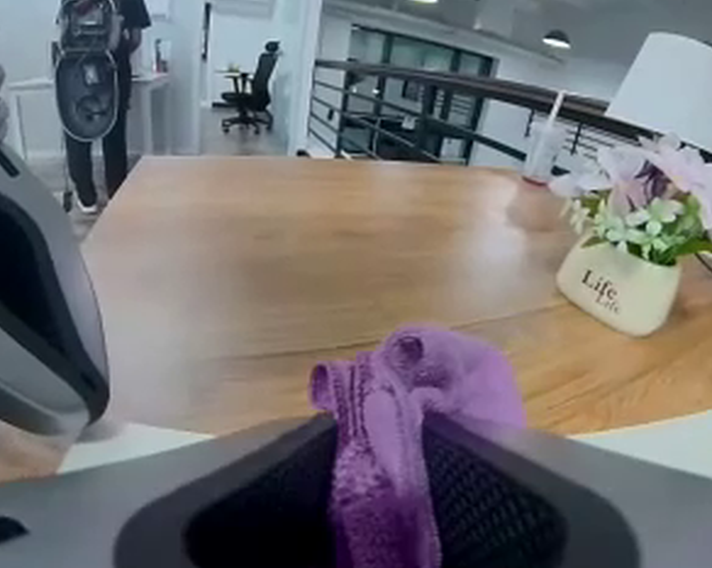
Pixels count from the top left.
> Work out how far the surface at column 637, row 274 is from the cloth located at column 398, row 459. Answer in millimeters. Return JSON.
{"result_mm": 336}
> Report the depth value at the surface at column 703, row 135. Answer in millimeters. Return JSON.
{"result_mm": 442}
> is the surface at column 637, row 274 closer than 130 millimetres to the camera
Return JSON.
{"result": false}
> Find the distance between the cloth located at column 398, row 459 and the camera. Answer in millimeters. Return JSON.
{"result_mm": 101}
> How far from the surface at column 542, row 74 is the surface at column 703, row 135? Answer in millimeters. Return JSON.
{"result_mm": 6744}
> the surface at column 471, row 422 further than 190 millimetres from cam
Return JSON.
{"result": false}
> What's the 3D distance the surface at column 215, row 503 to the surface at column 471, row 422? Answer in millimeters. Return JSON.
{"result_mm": 71}
